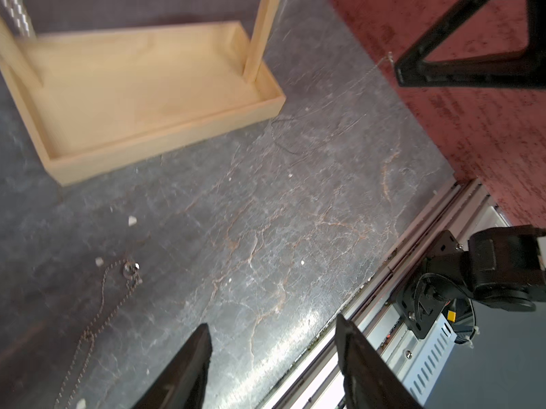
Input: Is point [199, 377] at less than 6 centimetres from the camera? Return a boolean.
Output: False
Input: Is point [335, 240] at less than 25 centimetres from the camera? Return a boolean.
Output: False
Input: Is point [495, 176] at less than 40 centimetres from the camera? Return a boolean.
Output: False
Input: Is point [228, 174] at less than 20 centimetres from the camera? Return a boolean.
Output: False
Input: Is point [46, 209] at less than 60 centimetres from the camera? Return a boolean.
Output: True
